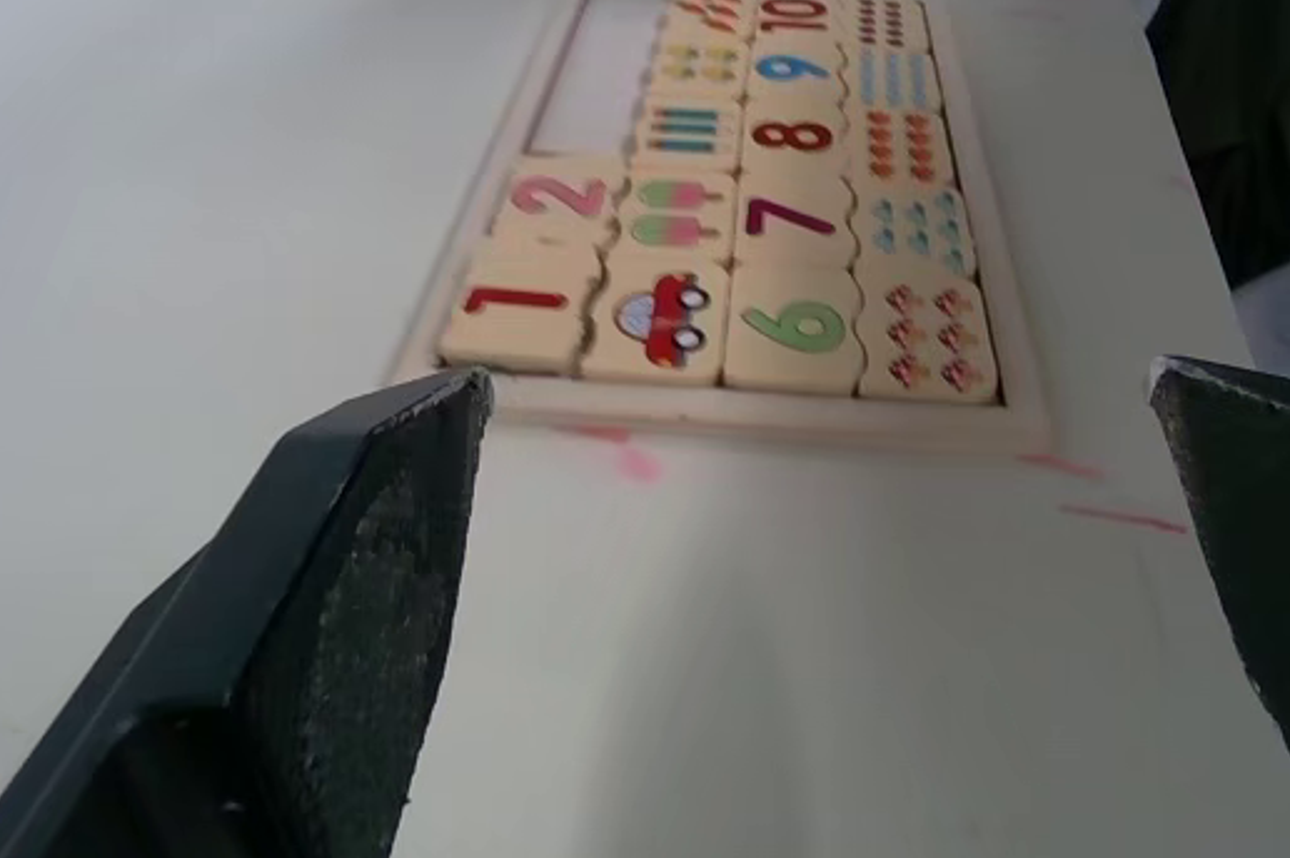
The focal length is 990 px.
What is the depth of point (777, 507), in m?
0.18
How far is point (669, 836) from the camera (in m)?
0.14
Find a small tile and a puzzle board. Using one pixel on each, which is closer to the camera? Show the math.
Small tile: pixel (789, 342), depth: about 20.6 cm
Puzzle board: pixel (762, 250), depth: about 22.8 cm
Comparison: 20.6 < 22.8
Closer to the camera: small tile
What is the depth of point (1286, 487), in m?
0.08
